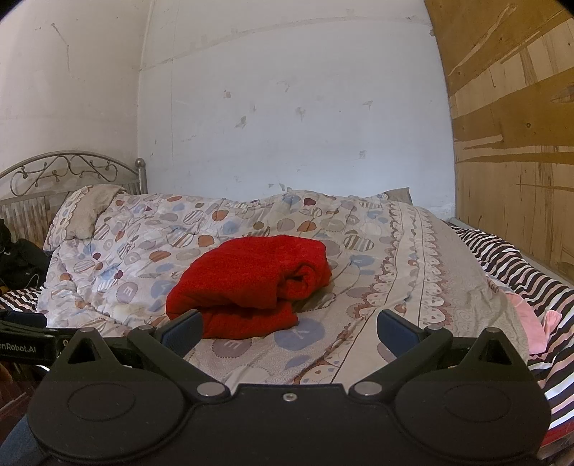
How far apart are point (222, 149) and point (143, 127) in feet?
2.670

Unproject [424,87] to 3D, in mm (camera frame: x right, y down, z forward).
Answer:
(850, -1012, 1320)

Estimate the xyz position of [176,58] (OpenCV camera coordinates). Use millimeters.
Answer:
(-906, -1501, 1602)

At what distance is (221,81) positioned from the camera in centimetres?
159.9

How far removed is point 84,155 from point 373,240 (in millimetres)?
1825

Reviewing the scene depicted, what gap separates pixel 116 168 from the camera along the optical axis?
164.1cm

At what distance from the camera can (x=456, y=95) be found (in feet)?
3.839

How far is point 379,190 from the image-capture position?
5.214 ft

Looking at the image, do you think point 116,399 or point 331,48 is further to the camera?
point 331,48

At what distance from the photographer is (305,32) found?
1377mm

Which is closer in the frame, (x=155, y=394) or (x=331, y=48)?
(x=155, y=394)

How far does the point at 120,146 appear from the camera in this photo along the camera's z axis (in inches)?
65.75

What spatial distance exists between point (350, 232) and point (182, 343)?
0.682 m

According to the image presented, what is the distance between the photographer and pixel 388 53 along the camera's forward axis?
130.9 centimetres

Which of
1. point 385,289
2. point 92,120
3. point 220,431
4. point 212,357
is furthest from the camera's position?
point 92,120

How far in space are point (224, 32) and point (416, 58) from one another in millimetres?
1378

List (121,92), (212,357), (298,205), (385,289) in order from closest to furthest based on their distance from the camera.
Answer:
(212,357) → (385,289) → (298,205) → (121,92)

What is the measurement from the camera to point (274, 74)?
1516 mm

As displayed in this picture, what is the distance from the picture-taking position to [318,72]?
4.771ft

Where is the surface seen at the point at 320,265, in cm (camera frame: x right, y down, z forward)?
(5.0, 2.9, 44.7)

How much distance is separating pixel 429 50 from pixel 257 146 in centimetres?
136.7

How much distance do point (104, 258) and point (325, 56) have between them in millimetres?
1676

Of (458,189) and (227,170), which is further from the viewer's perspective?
(227,170)
